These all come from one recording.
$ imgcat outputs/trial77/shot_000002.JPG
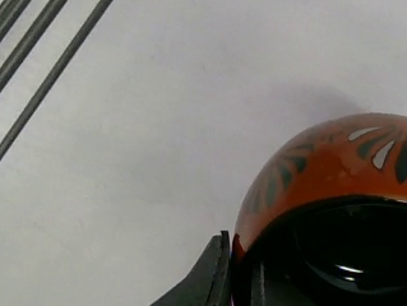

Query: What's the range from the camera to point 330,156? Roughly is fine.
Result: about 12 centimeters
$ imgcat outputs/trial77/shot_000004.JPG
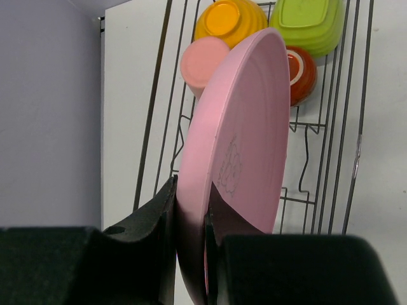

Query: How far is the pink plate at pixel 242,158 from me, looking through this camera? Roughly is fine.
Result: about 20 centimeters
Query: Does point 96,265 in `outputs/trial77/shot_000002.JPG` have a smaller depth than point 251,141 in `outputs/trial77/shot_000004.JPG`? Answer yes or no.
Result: no
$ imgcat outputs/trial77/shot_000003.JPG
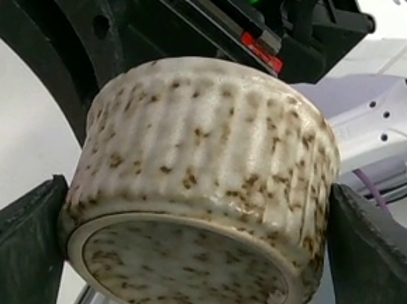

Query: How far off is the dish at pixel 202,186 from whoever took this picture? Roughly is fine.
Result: about 11 centimeters
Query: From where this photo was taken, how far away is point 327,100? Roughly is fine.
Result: about 85 centimeters
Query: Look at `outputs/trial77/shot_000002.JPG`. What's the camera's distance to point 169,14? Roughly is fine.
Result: about 22 centimeters
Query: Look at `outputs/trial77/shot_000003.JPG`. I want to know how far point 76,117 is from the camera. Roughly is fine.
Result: about 20 centimeters
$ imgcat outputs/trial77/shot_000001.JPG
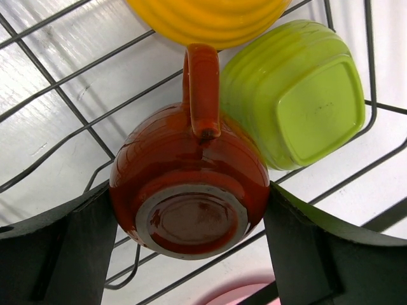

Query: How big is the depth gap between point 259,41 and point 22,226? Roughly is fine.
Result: about 9 centimeters
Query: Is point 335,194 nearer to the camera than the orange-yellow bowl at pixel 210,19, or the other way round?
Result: the orange-yellow bowl at pixel 210,19
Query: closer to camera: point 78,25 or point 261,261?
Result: point 78,25
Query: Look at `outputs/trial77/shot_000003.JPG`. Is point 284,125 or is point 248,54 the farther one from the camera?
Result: point 248,54
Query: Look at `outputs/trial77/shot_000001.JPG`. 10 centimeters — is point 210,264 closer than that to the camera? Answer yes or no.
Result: no
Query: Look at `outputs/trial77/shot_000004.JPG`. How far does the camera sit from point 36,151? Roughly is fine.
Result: about 42 centimeters
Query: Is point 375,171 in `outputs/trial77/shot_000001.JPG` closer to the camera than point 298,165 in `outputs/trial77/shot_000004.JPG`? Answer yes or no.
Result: yes
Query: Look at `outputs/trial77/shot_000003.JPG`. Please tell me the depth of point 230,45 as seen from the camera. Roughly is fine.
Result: about 20 centimeters
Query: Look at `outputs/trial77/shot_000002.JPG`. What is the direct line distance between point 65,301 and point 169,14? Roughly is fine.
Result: about 15 centimeters
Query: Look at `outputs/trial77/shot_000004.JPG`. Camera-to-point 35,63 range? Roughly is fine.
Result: about 43 centimeters
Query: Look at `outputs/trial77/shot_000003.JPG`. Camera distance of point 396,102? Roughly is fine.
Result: about 51 centimeters
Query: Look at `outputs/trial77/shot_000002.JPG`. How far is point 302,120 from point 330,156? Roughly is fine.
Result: about 13 centimeters
